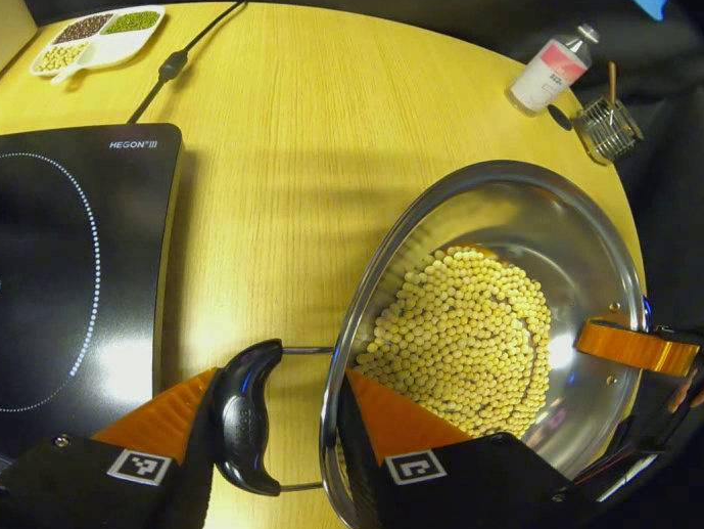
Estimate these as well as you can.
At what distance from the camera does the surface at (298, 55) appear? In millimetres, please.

The depth is 228 mm.

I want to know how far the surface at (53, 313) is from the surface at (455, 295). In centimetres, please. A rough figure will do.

23 cm or so.

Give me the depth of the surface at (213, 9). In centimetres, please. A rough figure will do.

Close to 21 cm.

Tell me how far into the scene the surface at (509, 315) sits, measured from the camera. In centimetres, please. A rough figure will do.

Close to 21 cm.

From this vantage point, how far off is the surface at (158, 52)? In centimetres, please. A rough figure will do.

Estimated at 19 cm.

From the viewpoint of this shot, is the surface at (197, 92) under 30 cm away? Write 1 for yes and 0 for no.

1

